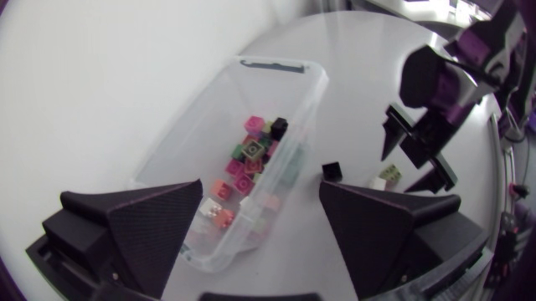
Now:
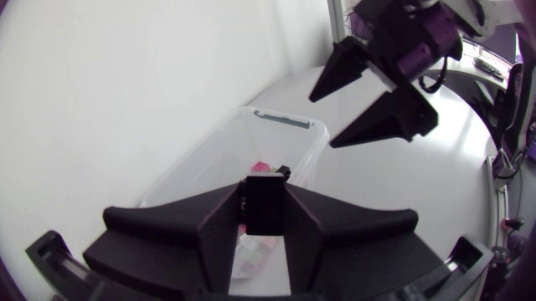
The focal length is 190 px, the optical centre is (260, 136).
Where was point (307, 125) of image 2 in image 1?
[301, 70]
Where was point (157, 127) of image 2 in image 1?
[142, 97]
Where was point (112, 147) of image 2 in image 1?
[98, 128]
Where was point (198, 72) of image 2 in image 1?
[178, 32]
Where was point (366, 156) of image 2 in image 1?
[367, 103]
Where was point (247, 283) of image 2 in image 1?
[254, 253]
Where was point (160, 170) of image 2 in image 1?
[151, 141]
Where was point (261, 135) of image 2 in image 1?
[251, 86]
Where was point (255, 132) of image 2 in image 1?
[244, 84]
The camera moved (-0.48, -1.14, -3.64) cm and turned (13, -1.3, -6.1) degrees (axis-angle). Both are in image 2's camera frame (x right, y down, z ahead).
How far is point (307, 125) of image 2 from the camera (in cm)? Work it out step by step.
In image 1: (301, 70)
Lens distortion: small
Without the rotation = (301, 70) rotated by (-13, 1.3, 6.1) degrees = (308, 120)
Parallax in y = 120 − 125 = -5 px, too small to triangulate
Depth by eye ≈ 31.1 cm
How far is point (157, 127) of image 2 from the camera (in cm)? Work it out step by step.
In image 1: (142, 97)
Lens distortion: too large to triangulate
Depth by eye ≈ 50.1 cm
